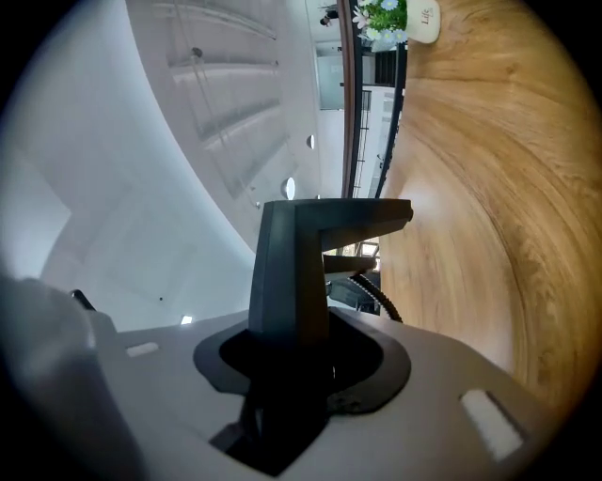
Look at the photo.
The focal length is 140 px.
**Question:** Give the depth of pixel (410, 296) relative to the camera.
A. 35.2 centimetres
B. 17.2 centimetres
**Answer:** A.

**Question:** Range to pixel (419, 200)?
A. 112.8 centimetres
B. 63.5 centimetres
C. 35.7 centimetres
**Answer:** C.

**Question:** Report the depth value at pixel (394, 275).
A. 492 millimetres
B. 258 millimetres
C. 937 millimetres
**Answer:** A.

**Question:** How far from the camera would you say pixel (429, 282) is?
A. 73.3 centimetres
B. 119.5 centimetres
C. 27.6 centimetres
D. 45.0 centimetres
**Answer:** C.

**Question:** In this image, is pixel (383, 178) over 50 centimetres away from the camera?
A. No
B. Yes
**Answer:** B.

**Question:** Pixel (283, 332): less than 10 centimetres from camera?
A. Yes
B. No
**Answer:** A.

